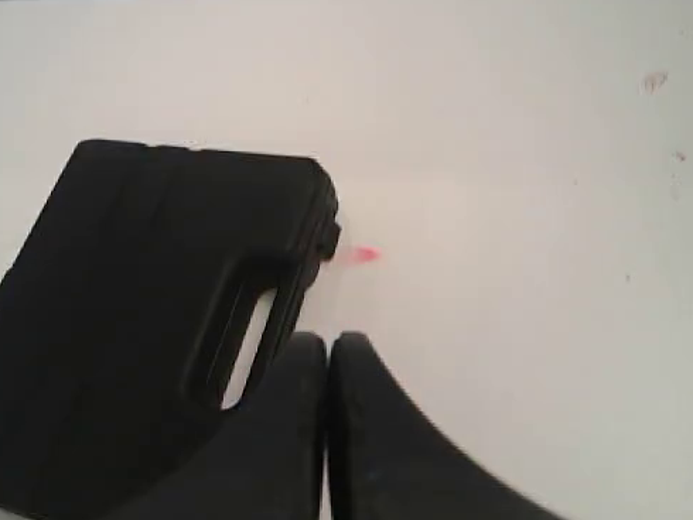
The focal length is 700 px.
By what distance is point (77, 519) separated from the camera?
40.9 cm

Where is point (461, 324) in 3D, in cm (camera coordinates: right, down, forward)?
(7.7, 4.3, 47.3)

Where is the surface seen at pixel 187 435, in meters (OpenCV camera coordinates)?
(-0.095, 0.104, 0.417)

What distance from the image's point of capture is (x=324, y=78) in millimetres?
608

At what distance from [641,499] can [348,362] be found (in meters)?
0.358

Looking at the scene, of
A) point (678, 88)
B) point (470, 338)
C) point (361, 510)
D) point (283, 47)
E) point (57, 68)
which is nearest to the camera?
point (361, 510)

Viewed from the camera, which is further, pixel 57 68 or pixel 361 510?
pixel 57 68

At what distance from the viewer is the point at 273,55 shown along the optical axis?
2.086 ft

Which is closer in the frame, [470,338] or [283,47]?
[470,338]

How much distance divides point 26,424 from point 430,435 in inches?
16.89

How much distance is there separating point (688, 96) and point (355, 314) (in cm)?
28.9

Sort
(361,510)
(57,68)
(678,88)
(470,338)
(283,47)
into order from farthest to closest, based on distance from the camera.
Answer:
(57,68) > (283,47) > (678,88) > (470,338) > (361,510)

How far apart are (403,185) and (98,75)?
0.347 meters

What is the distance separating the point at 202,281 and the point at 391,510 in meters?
0.415

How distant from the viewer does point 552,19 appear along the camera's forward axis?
581 millimetres

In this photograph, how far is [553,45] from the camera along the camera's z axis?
56.7 cm

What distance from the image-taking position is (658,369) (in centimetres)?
43.1

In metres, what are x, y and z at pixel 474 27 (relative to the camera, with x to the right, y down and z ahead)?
(0.110, -0.200, 0.596)

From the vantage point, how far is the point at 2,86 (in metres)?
0.704

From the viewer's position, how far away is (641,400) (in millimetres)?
425

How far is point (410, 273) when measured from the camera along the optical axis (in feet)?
1.638

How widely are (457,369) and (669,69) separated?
0.925 ft

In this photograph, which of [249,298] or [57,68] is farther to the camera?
[57,68]
